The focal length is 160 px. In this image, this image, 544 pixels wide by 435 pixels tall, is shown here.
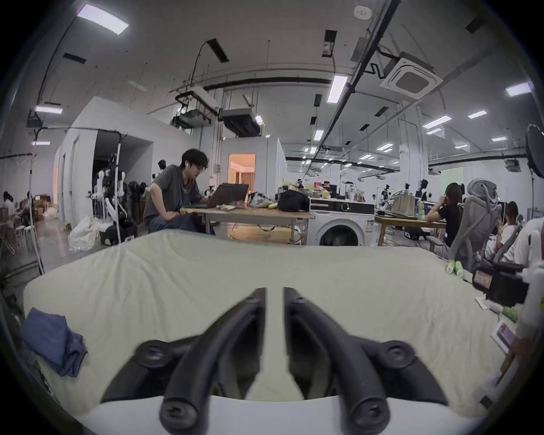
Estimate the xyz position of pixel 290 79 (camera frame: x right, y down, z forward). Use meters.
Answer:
(0.423, -3.242, 2.839)

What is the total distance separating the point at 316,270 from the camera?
2.052 feet

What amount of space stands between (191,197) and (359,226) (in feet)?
5.031

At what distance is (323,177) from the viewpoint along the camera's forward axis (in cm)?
746.4

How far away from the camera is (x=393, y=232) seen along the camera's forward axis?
3625mm

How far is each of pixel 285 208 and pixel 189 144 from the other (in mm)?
5633

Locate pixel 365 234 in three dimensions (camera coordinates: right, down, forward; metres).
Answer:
(0.797, 0.136, 1.230)

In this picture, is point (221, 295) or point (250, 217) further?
point (250, 217)

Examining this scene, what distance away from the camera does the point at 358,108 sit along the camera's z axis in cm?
551.3

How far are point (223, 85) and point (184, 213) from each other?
12.930 feet

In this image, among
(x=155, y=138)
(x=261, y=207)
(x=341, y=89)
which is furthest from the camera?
(x=155, y=138)

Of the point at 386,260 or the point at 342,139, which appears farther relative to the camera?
the point at 342,139

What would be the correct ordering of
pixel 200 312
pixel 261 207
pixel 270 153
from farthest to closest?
pixel 270 153 > pixel 261 207 > pixel 200 312

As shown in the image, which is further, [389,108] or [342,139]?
[342,139]

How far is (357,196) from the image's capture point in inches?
51.36

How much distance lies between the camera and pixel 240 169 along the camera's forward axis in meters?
6.373

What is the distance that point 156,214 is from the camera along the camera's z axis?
1193 mm

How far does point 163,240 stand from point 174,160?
4.938 metres

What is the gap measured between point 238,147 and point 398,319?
6.609 metres

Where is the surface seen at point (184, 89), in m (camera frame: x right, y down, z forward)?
(-2.745, -4.069, 3.503)

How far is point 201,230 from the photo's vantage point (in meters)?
1.310

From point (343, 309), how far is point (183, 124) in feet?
21.477

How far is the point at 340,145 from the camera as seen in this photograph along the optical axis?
730.1 centimetres
